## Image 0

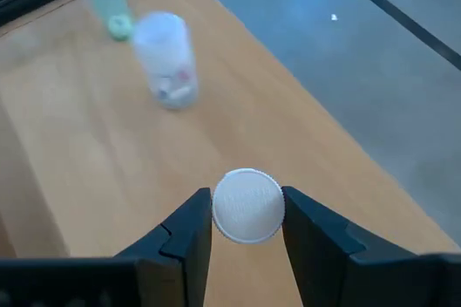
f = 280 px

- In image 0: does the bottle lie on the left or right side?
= left
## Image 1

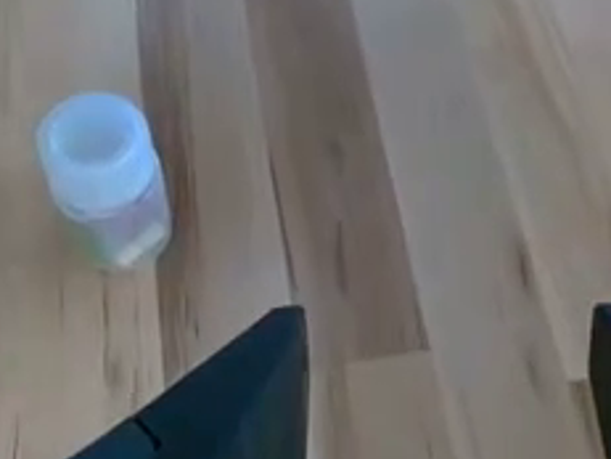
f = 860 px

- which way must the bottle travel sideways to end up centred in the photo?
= right
